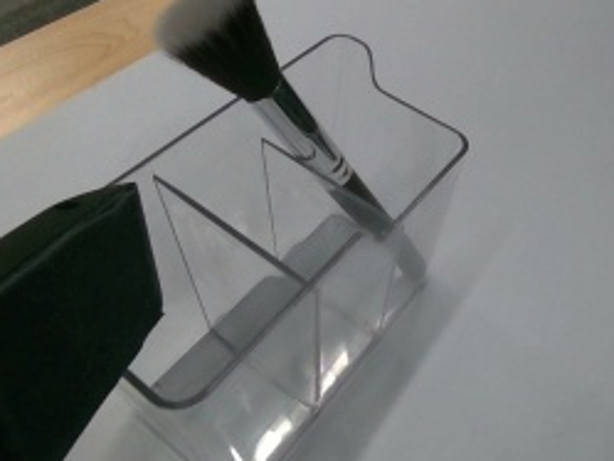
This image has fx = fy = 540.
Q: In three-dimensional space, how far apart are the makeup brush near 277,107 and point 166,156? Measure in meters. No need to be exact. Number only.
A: 0.04
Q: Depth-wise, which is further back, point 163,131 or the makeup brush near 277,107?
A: point 163,131
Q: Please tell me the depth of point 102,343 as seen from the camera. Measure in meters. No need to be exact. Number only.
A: 0.08
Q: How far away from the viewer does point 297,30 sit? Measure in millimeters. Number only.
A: 367
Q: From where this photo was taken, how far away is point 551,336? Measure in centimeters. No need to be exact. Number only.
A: 23
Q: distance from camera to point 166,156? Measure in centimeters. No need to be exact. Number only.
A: 16
